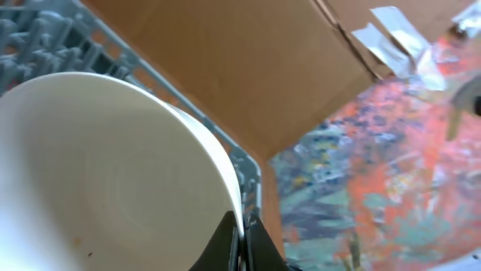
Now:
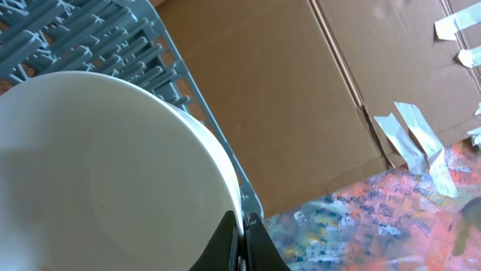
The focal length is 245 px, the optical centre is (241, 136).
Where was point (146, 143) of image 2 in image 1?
[95, 248]
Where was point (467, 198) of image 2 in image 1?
[456, 86]
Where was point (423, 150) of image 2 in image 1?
[408, 53]
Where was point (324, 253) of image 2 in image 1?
[329, 173]
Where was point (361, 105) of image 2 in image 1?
[336, 23]
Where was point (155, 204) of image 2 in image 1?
out of view
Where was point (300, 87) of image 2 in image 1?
[267, 23]
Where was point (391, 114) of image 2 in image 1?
[369, 23]
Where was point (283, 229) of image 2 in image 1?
[288, 164]
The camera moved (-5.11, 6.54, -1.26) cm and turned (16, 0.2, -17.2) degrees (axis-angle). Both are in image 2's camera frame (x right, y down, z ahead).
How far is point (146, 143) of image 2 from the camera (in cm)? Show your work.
In image 1: (95, 248)
Lens distortion: small
Corrected for the turn = (95, 248) rotated by (-16, -0.2, 17.2) degrees = (28, 283)
Shift in y = 283 − 143 = 140 px
Pixels from centre = 283 − 136 = 147 px
Depth = (focal length × move down − pixels from centre × move ahead) ÷ shift = (245 × 6.54 − 147 × (-1.26)) ÷ 140 = (1602.3 − (-185.22)) ÷ 140 = 1787.52 ÷ 140 = 12.8 cm
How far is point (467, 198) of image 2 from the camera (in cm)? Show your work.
In image 1: (456, 86)
Lens distortion: small
Corrected for the turn = (456, 86) rotated by (-16, -0.2, 17.2) degrees = (454, 221)
Shift in y = 221 − 198 = 23 px
Pixels from centre = 221 − 136 = 85 px
Depth = (focal length × move down − pixels from centre × move ahead) ÷ shift = (245 × 6.54 − 85 × (-1.26)) ÷ 23 = (1602.3 − (-107.1)) ÷ 23 = 1709.4 ÷ 23 = 74.3 cm
